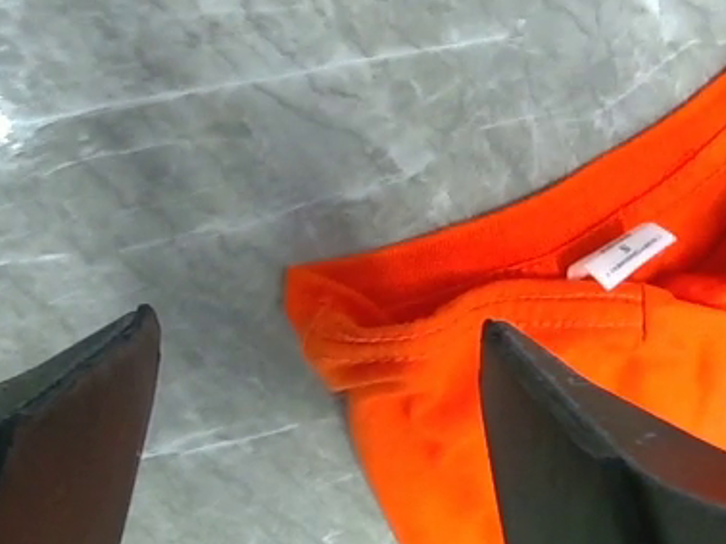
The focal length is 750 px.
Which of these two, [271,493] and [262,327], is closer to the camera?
[262,327]

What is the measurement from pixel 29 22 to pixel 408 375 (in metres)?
0.131

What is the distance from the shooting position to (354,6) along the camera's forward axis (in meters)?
0.189

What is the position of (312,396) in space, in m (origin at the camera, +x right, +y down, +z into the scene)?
(-0.016, 0.038, 0.232)

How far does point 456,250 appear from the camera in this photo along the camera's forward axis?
0.222m

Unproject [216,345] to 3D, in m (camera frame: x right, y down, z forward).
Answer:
(-0.042, 0.021, 0.216)

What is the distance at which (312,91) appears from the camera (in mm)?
194

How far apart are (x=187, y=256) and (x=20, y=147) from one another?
0.164 feet

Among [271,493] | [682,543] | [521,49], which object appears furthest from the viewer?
[271,493]

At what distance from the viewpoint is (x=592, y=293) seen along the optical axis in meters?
0.218

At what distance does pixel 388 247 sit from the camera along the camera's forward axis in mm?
217

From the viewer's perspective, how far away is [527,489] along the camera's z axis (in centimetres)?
11.1

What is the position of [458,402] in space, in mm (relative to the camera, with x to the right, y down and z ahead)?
(28, 39, 228)

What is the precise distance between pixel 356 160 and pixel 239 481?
10.8 cm

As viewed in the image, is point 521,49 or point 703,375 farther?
point 703,375

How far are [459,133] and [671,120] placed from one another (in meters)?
0.068

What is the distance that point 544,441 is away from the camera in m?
0.102

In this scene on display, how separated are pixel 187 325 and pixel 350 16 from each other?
0.095 metres

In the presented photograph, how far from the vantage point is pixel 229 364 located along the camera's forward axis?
220mm

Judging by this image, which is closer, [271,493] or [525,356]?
[525,356]

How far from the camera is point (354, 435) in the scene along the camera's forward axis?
23.9 cm

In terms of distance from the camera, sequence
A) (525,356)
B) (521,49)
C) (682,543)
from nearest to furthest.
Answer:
1. (682,543)
2. (525,356)
3. (521,49)

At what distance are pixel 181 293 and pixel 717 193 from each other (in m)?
0.168
